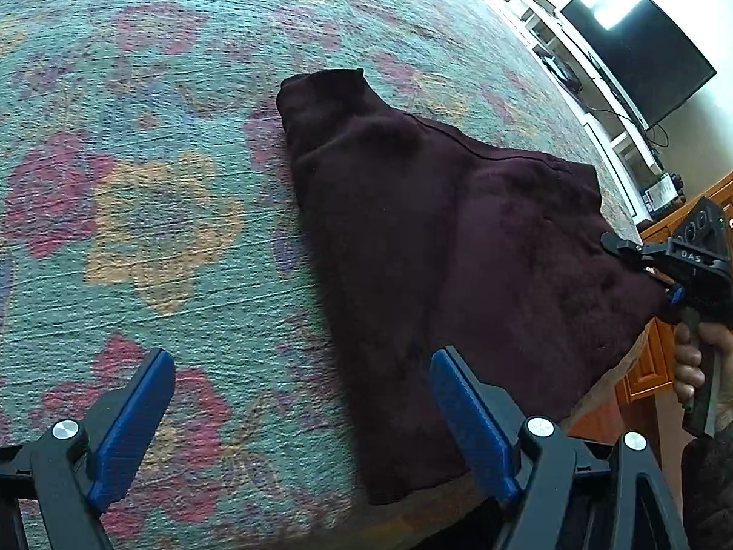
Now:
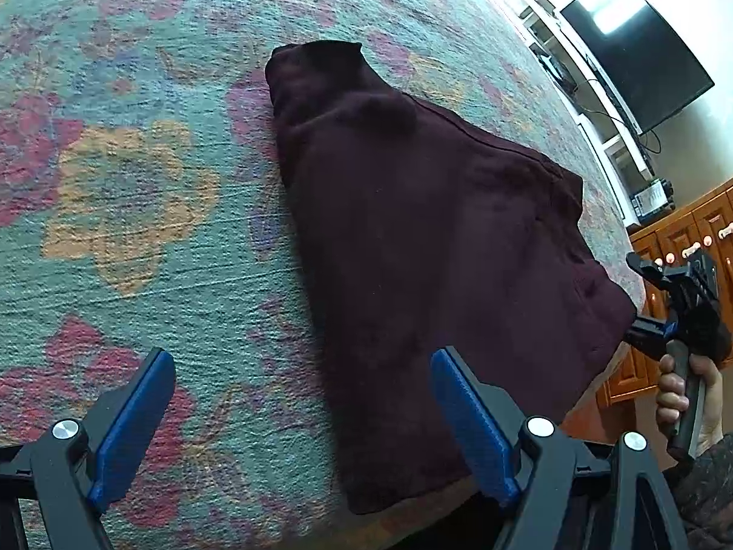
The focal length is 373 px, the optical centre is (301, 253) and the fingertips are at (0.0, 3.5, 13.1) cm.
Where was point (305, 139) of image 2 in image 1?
[313, 166]
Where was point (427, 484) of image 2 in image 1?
[436, 477]
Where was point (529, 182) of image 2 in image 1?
[535, 185]
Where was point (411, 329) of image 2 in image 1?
[416, 333]
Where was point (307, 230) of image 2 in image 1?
[319, 248]
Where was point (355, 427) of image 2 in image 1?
[368, 426]
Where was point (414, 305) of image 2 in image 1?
[425, 313]
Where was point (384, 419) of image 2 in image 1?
[394, 418]
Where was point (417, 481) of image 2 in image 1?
[426, 474]
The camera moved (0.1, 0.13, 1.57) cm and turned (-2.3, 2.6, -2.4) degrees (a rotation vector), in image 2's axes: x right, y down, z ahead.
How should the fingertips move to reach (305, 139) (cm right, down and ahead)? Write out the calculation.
Match in image 1: (313, 166)
Lens distortion: too large to triangulate
Depth ~ 16.8 cm
Right of the camera ~ 0.2 cm
Down from the camera ~ -5.3 cm
Offset = (right, down, depth) - fingertips = (0.2, -5.3, 16.8) - (0.0, 3.5, 13.1) = (0.2, -8.8, 3.7) cm
Would the fingertips close on that exact spot? no
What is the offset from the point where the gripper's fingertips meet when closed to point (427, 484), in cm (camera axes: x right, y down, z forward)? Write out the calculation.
Match in image 1: (436, 477)
Lens distortion: too large to triangulate
Depth ~ 12.4 cm
Right of the camera ~ 5.2 cm
Down from the camera ~ 9.4 cm
Offset = (right, down, depth) - fingertips = (5.2, 9.4, 12.4) - (0.0, 3.5, 13.1) = (5.2, 5.9, -0.7) cm
Would the fingertips close on that exact spot? no
